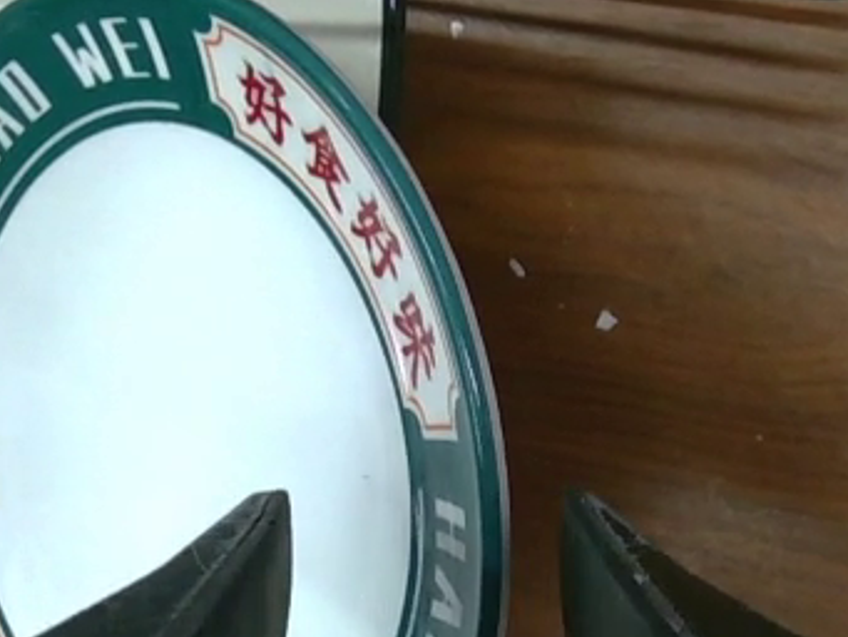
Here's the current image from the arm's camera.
Operator: What is the remaining forward travel for the fingers to reach the round plate at column 165, row 282? No need to be exact.
Robot: 7 cm.
Operator: To grab the round plate at column 165, row 282, do I steer left or right?
Robot: From what I can see, left.
